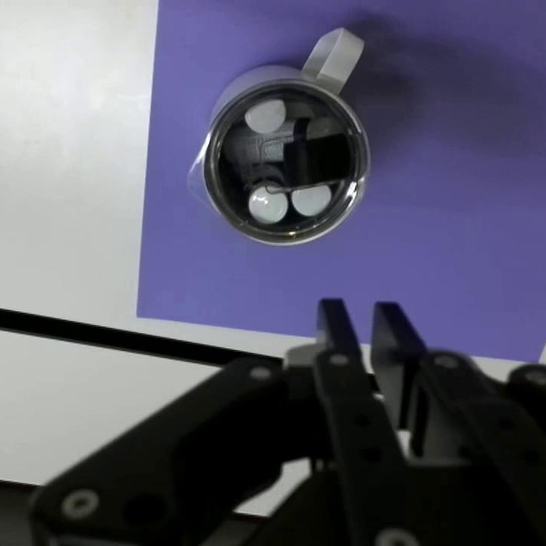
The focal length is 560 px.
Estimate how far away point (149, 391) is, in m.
0.460
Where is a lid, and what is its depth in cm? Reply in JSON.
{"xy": [259, 156], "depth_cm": 29.3}
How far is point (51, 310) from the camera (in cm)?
42.3
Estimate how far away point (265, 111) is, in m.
0.279
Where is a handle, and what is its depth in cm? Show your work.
Position in the image: (335, 59)
Edge pixels: (319, 83), (349, 32)
Size in pixels = sqrt((349 - 319)**2 + (83 - 32)**2) = 59 px
True size ~ 2.9 cm
Depth = focal length * true size / size in pixels = 560 * 2.9 / 59 = 27.5 cm
